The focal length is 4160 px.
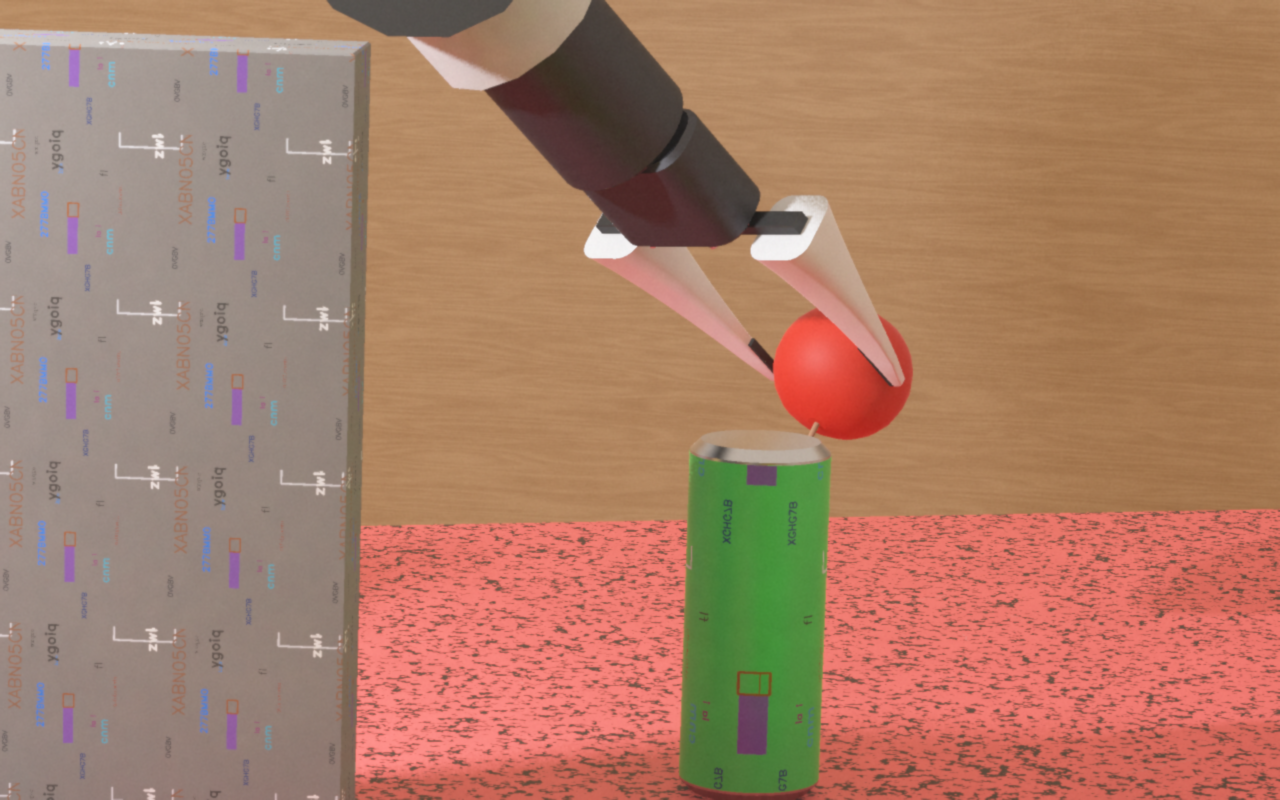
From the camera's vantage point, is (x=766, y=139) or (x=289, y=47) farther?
(x=766, y=139)

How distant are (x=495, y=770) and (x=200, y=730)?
8.73 inches

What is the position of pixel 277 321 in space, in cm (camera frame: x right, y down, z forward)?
(-11.9, -2.6, 136.9)

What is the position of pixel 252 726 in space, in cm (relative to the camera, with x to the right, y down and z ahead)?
(-13.0, 10.9, 139.1)

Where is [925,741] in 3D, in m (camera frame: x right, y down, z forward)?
(0.114, 0.136, 1.659)

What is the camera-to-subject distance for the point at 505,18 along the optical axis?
159.0cm

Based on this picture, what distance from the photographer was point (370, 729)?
1650 millimetres

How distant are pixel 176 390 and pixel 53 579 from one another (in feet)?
0.252

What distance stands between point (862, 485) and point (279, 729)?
2.647 meters

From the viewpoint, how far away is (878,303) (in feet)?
13.081

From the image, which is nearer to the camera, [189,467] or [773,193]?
[189,467]

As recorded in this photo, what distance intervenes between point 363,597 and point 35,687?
51.0 cm

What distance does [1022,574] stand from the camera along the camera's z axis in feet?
6.548

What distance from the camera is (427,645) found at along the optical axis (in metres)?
1.802

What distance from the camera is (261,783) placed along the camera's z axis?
139.4 centimetres

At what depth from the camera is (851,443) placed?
4012mm

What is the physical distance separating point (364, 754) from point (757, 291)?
2.414 meters

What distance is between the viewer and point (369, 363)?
4.063 metres

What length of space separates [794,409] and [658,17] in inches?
87.77

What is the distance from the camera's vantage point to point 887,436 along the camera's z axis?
400.6 cm
